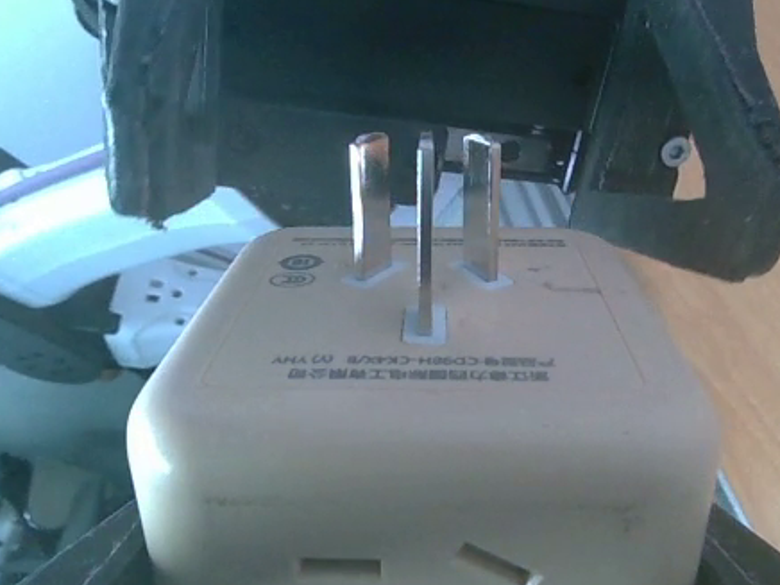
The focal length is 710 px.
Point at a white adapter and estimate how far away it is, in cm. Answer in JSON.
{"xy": [394, 505], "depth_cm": 6.2}
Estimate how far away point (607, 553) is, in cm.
6.4
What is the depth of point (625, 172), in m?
0.15
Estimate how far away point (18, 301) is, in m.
0.38
